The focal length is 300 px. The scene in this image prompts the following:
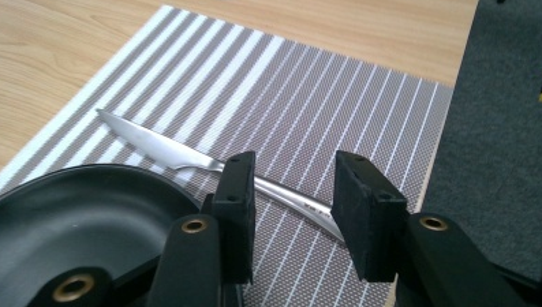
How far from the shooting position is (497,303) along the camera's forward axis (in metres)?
0.047

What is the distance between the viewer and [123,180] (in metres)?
0.204

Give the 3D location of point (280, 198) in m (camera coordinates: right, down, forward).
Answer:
(0.007, 0.031, 0.208)

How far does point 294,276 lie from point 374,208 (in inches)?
5.18

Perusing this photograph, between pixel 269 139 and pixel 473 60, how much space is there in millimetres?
1180

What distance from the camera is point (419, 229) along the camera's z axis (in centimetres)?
6.6

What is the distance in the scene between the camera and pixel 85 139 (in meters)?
0.249

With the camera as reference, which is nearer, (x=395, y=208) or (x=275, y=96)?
(x=395, y=208)

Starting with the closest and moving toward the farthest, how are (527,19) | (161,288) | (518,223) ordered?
(161,288), (518,223), (527,19)

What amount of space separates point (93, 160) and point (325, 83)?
20.2cm

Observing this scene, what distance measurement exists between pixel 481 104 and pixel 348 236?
45.69 inches

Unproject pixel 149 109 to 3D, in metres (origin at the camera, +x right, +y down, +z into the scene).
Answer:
(-0.106, -0.038, 0.259)

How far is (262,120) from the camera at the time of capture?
243mm

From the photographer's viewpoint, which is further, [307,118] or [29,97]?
[29,97]

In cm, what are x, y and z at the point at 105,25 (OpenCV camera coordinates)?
(-18.0, -14.0, 32.0)

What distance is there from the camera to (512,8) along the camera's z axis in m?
1.190

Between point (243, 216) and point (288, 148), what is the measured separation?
0.521 ft

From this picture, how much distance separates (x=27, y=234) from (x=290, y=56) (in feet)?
0.804

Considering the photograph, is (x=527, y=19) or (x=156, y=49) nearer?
(x=156, y=49)

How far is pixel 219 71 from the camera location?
0.273m

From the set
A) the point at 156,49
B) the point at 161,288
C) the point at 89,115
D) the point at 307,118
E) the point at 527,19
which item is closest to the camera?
the point at 161,288

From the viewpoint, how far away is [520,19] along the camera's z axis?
3.806 ft

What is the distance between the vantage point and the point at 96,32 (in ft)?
1.039
